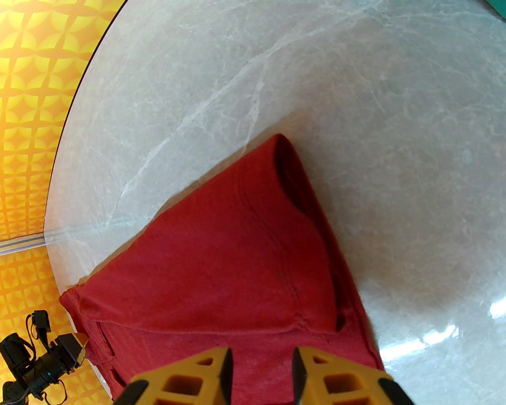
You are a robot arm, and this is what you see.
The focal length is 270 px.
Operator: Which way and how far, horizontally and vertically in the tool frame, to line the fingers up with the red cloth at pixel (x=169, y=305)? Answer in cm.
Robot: 6.3 left, then 5.4 down
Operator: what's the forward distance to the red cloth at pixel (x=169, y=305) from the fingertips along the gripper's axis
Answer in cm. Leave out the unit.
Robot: 7.0
